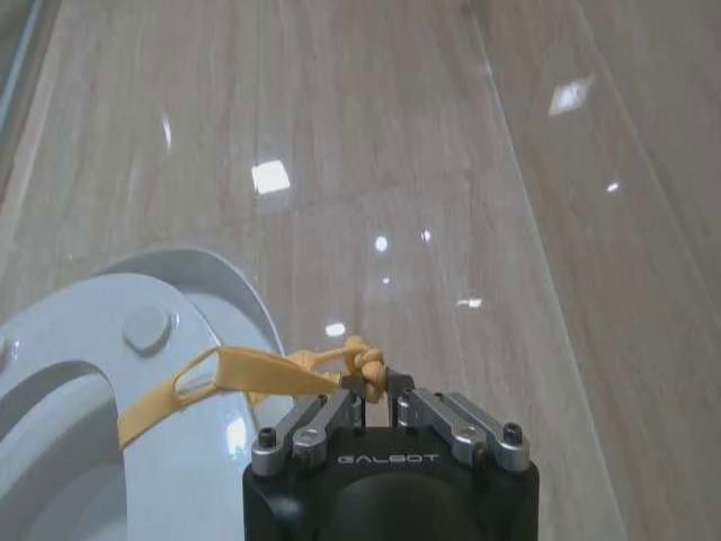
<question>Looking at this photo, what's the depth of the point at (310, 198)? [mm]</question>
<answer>Somewhere near 659 millimeters.</answer>
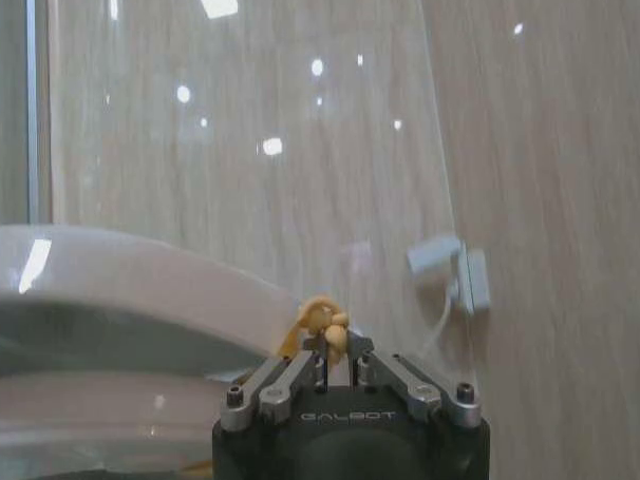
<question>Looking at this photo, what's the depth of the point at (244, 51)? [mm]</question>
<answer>Somewhere near 908 millimeters.</answer>
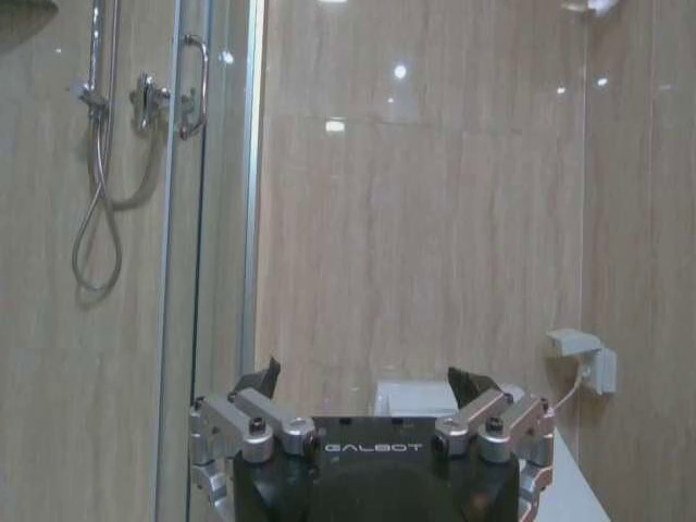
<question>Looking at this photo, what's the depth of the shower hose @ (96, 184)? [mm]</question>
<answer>Somewhere near 1052 millimeters.</answer>
